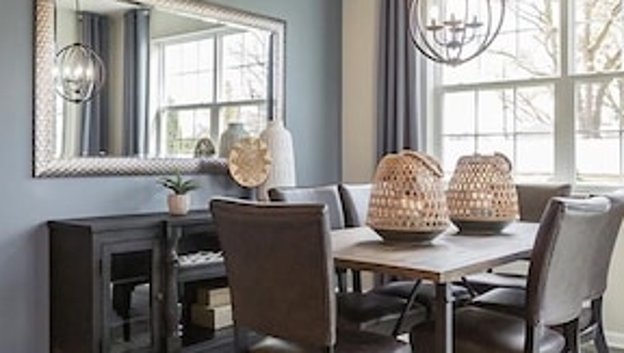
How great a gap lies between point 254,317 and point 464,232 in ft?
4.00

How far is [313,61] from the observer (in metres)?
5.12

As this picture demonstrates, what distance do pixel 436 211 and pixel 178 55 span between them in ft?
6.75

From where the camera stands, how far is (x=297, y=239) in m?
2.06

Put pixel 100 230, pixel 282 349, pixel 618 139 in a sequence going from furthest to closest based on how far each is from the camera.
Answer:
pixel 618 139 → pixel 100 230 → pixel 282 349

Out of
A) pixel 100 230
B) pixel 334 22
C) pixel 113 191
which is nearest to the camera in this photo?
pixel 100 230

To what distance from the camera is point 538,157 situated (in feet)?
15.2

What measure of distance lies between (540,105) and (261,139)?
6.09 feet

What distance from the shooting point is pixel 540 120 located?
4.64 meters

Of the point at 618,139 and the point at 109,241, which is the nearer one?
the point at 109,241

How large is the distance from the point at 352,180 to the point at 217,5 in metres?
1.86

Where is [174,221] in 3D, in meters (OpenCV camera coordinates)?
(-0.71, 0.23, 3.35)

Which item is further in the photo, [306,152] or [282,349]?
[306,152]

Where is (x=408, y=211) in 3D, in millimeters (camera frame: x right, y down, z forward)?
(354, 131, 2650)

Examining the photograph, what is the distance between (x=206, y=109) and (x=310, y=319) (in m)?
2.44

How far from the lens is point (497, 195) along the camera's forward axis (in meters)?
3.04

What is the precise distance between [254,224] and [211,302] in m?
1.70

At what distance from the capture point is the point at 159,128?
392 cm

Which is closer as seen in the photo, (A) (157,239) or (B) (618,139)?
(A) (157,239)

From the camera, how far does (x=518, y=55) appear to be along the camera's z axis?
4.72 m

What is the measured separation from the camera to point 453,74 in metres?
5.00

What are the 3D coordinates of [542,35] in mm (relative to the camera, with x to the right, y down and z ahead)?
(1475, -929, 4635)

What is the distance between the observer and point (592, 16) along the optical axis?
445 centimetres
